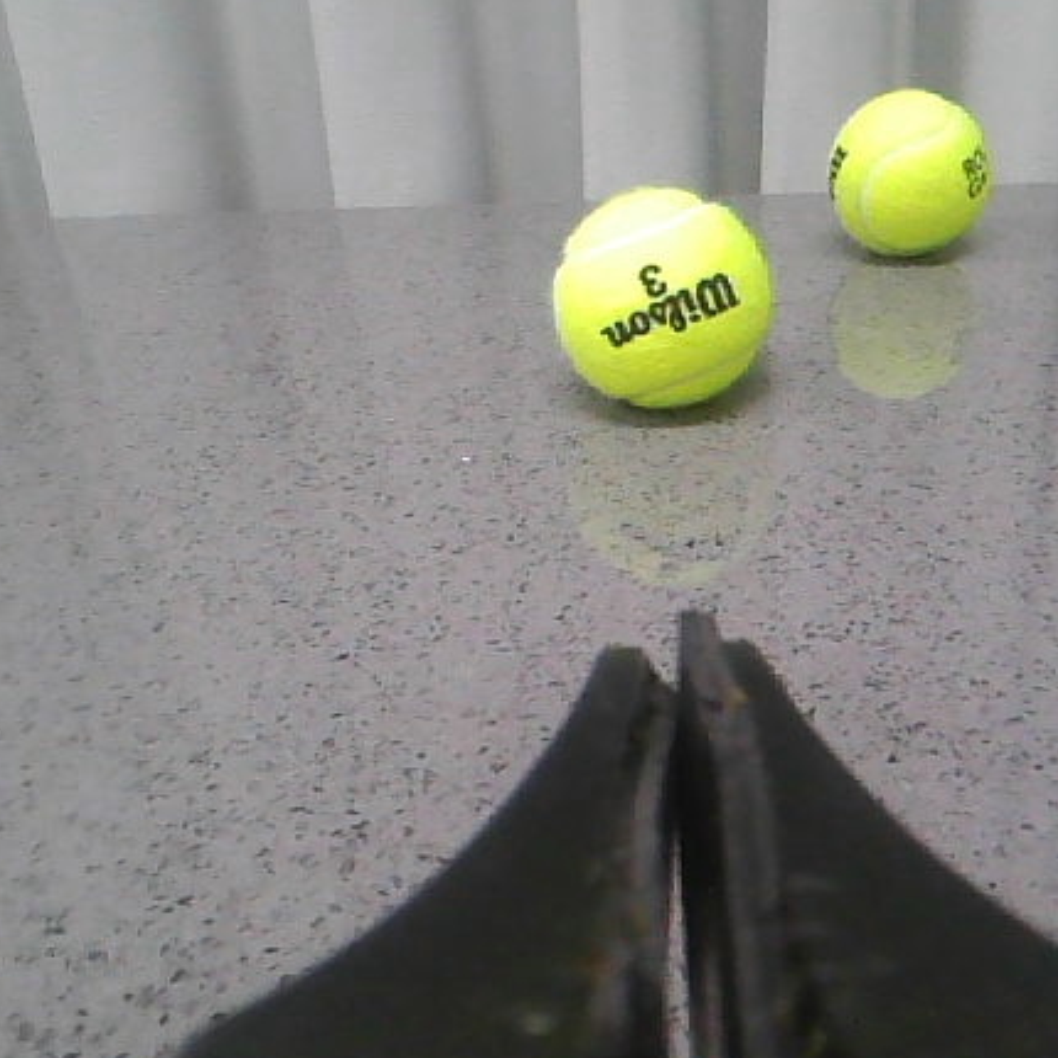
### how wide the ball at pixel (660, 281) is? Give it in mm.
67 millimetres.

